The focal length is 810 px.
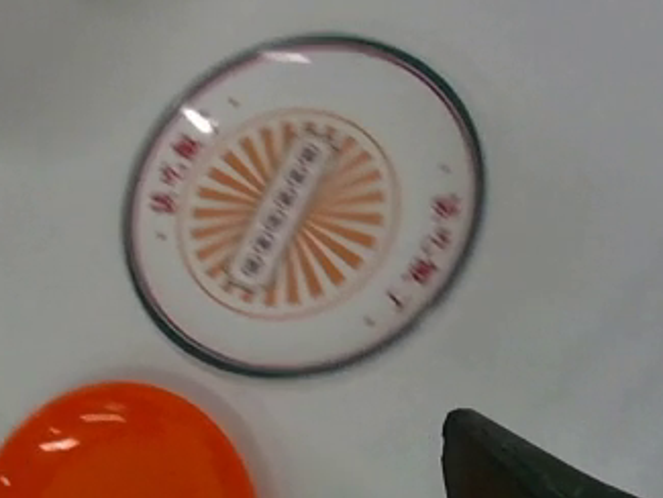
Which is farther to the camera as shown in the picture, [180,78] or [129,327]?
[180,78]

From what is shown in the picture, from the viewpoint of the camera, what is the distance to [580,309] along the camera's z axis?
35.8 centimetres

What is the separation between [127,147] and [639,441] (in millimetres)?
295

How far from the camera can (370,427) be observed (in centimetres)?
35.8

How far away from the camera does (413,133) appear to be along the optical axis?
40.7cm

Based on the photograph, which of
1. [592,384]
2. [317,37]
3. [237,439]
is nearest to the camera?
[592,384]

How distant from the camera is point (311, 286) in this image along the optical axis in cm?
38.8

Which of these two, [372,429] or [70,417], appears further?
[70,417]

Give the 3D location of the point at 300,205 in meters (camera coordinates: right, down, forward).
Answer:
(-0.016, -0.021, 0.405)

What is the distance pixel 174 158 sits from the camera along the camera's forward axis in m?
0.431

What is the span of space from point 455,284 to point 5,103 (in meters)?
0.294

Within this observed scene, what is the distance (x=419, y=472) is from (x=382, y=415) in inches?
1.17

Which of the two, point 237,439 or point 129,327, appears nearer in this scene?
point 237,439

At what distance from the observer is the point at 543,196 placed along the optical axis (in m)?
0.381

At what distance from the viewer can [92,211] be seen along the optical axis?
1.429 feet

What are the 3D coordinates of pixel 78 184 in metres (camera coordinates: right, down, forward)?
(-0.142, -0.036, 0.444)

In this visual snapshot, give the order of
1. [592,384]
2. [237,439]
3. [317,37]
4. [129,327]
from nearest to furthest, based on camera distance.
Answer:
[592,384] < [237,439] < [129,327] < [317,37]

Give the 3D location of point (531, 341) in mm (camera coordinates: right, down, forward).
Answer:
(85, 41, 357)

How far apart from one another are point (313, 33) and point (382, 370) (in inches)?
7.36

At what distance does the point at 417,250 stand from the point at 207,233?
0.353 ft

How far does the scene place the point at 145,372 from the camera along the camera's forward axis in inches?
15.44

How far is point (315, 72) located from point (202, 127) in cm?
6.6

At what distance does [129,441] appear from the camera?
372 millimetres
